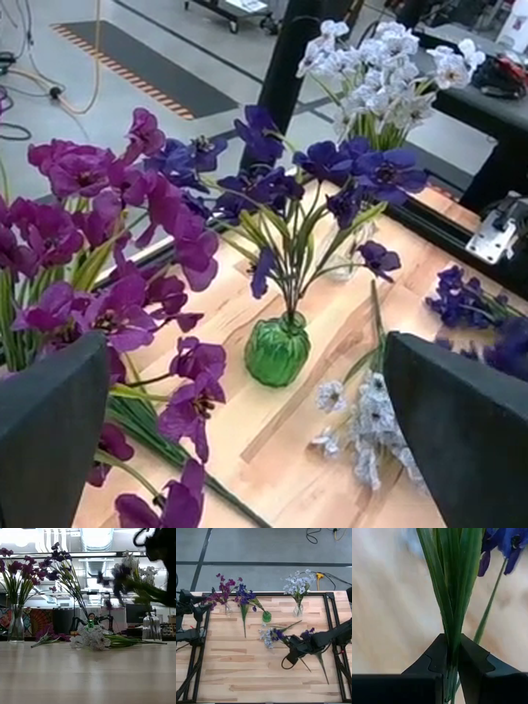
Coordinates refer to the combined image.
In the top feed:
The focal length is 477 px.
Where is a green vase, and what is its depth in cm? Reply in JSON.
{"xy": [277, 349], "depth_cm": 50.6}
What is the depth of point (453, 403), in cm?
8.1
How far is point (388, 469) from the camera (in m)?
0.48
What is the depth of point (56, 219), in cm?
22.3
